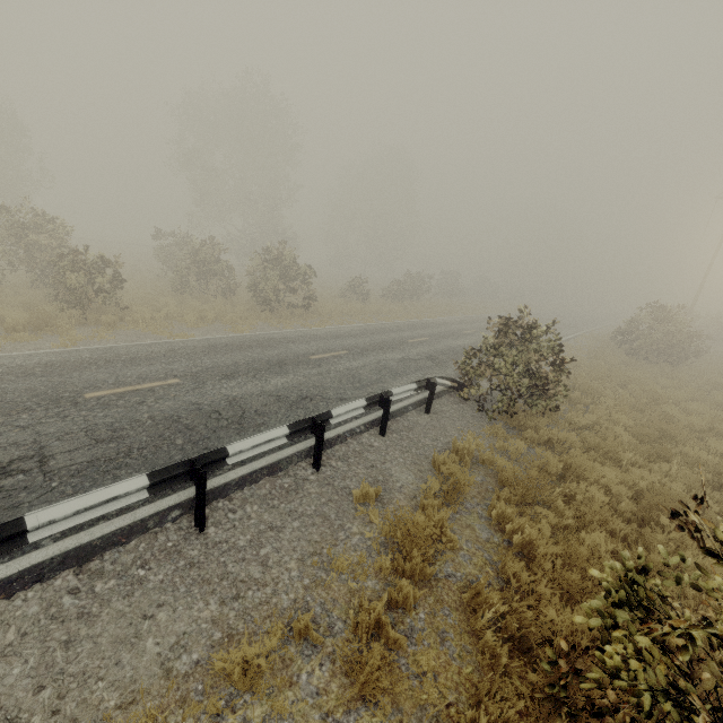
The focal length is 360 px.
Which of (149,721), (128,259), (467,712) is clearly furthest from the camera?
(128,259)

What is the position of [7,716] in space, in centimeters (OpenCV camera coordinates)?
(-259, 260, 264)

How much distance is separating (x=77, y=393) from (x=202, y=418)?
8.20 feet

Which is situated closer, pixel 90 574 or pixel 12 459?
pixel 90 574

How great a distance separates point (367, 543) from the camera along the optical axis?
473cm

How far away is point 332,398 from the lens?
341 inches

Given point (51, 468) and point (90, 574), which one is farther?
point (51, 468)

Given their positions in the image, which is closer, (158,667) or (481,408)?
(158,667)

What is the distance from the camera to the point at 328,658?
3.34m

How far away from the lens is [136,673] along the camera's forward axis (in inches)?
118

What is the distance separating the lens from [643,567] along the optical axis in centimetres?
262

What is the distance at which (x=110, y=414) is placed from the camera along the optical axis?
20.9 ft

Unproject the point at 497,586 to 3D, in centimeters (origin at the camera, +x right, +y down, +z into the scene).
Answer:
(168, 278, 446)

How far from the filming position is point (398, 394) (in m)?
8.25

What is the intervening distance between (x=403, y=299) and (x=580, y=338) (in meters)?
13.7

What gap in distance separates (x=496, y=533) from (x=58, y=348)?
37.6 ft

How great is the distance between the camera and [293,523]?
4.88m

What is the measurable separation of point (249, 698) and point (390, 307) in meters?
23.3

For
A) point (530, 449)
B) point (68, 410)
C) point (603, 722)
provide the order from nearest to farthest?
point (603, 722), point (68, 410), point (530, 449)

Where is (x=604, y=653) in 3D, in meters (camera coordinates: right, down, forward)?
(1.86, 2.23, 2.76)

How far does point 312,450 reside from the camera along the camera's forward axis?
257 inches
